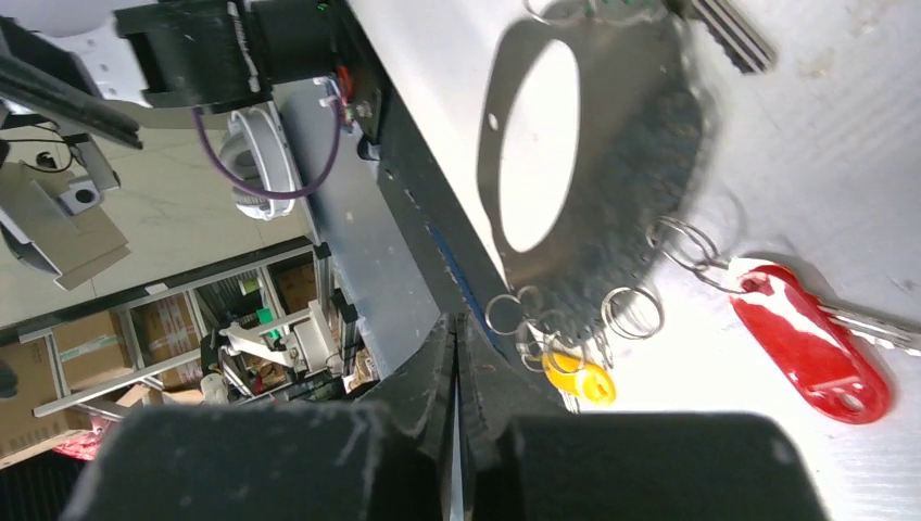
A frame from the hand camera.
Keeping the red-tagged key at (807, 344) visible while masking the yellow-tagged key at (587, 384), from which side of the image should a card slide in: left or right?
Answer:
left
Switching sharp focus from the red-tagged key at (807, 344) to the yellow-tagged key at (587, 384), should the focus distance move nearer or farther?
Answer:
farther
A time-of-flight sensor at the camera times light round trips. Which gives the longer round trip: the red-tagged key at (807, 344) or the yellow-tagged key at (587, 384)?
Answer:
the yellow-tagged key
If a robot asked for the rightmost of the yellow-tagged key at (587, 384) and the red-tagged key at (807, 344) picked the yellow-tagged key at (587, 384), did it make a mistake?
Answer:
yes
